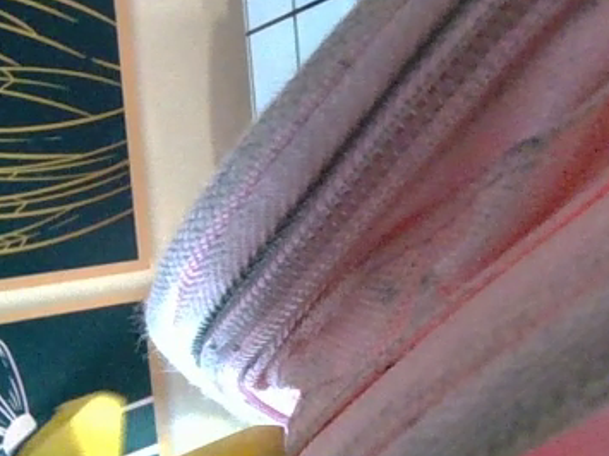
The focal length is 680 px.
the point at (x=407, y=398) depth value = 58 millimeters
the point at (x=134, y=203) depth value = 694 millimeters
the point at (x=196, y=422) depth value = 747 millimeters
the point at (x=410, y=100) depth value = 66 millimeters
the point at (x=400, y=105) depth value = 66 millimeters
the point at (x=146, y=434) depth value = 723 millimeters
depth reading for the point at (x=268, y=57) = 611 millimeters
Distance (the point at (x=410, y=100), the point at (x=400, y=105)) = 1 millimeter
